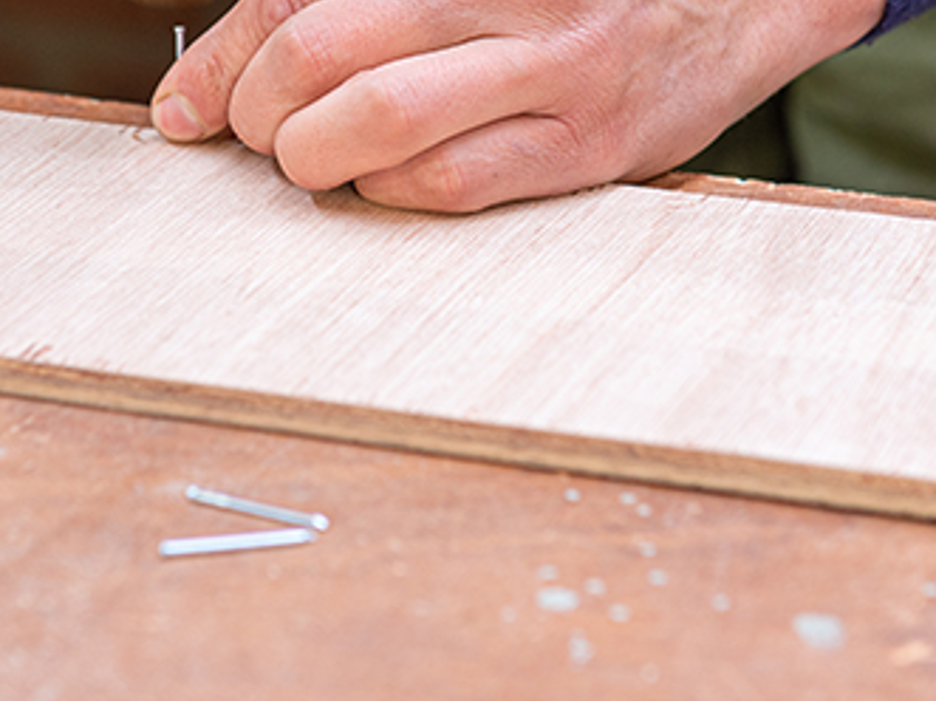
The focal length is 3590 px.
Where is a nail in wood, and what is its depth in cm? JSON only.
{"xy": [233, 544], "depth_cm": 74.3}
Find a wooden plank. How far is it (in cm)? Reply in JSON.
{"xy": [318, 301], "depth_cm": 82.6}
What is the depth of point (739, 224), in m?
0.864
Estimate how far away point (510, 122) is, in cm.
87.4
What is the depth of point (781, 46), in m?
0.908
